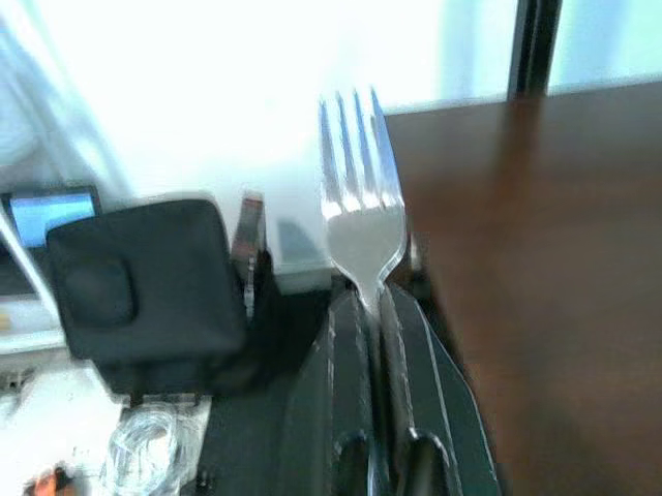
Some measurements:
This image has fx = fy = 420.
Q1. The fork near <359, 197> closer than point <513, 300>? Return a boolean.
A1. true

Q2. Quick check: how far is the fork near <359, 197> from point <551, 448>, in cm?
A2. approx. 15.4 cm

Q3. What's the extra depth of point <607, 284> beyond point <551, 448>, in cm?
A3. approx. 8.5 cm

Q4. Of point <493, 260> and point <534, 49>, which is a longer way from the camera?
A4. point <534, 49>

